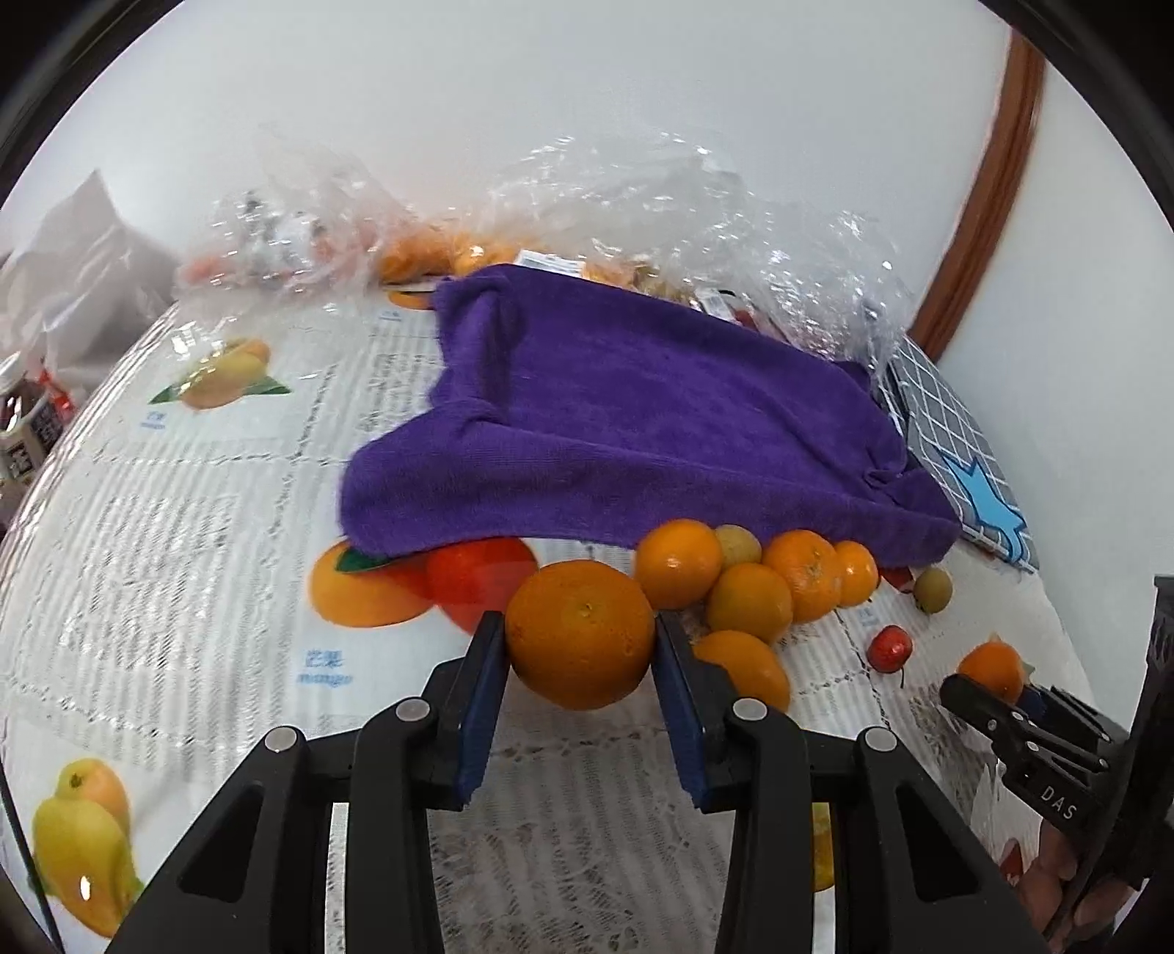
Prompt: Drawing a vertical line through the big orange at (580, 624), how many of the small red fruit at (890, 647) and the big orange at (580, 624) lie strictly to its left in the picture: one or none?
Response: None.

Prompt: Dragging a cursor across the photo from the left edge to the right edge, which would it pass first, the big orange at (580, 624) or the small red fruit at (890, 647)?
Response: The big orange.

